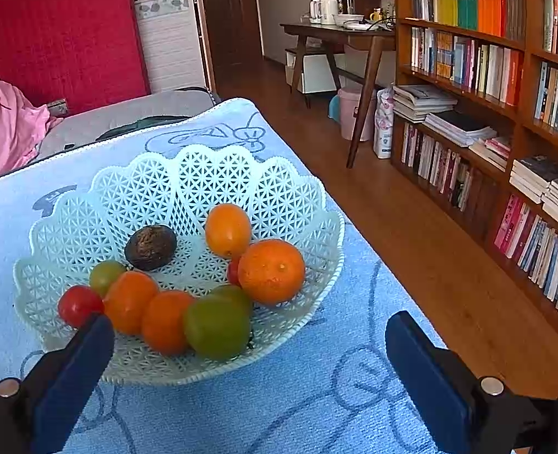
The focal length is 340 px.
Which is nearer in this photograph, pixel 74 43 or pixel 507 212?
pixel 507 212

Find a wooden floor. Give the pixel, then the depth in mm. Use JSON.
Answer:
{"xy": [443, 257], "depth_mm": 1247}

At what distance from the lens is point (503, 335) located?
926 millimetres

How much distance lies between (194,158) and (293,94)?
2.829m

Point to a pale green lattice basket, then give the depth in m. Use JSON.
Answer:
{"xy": [185, 180], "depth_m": 0.285}

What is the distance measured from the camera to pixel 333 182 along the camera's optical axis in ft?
5.715

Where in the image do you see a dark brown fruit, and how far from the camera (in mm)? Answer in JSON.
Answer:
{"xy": [150, 247], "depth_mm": 231}

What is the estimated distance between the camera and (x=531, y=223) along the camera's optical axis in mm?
1012

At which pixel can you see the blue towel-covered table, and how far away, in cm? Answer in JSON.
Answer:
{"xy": [251, 439], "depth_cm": 14.7}

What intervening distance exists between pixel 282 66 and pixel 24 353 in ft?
15.029

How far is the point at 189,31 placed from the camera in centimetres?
282.2

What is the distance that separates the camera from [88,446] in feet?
0.448

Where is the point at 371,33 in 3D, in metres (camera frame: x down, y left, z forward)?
(-0.939, -0.474, 1.432)

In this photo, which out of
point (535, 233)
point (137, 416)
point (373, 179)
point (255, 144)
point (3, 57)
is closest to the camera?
point (137, 416)

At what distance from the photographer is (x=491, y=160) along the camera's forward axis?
1139 millimetres

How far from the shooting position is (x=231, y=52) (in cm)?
477.8

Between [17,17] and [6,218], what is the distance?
10.309ft

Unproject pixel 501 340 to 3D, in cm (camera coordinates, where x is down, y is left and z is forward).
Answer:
(37.6, -75.7, 91.4)

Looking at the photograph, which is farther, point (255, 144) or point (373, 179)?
point (373, 179)

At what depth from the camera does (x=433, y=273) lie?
1186mm

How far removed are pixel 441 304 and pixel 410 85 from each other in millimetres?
1100
